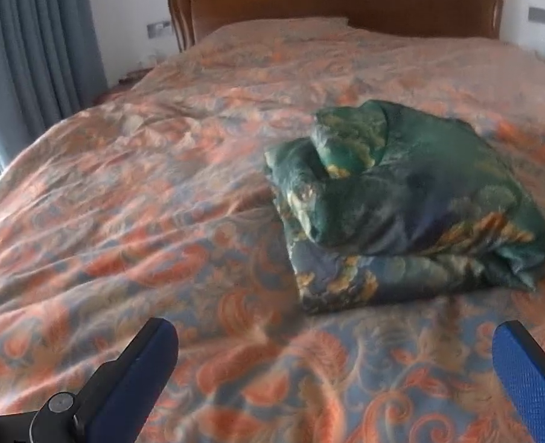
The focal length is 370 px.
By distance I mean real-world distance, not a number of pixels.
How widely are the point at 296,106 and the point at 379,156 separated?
0.539 m

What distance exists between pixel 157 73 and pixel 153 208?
3.780 feet

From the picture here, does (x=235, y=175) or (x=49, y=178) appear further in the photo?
(x=49, y=178)

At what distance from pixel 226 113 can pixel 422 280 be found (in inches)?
28.01

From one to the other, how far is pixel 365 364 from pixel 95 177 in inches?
24.95

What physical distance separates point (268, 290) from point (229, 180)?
0.251 m

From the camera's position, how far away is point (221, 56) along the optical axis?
1.475 m

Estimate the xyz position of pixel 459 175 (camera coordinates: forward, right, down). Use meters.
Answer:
(0.287, 0.159, -0.039)

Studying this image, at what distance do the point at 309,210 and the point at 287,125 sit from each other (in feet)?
1.608

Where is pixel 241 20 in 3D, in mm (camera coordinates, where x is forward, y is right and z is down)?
(1806, -206, -1080)

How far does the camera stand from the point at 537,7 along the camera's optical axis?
1.499 metres

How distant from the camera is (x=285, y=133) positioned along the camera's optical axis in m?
0.708

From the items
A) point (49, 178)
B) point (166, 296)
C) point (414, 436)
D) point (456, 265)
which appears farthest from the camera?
point (49, 178)

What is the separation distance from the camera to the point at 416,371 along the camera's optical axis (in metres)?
0.265

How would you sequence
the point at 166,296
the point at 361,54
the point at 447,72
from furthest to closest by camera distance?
the point at 361,54
the point at 447,72
the point at 166,296

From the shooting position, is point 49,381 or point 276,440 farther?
point 49,381

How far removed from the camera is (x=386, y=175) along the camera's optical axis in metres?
0.289

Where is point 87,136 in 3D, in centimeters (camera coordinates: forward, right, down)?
(87.7, -49.5, -21.6)

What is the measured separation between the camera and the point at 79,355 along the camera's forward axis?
337 mm

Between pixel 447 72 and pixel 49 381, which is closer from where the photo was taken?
pixel 49 381

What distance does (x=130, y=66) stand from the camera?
223.4cm

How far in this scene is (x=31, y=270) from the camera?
467 mm

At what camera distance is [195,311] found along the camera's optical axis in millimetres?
369
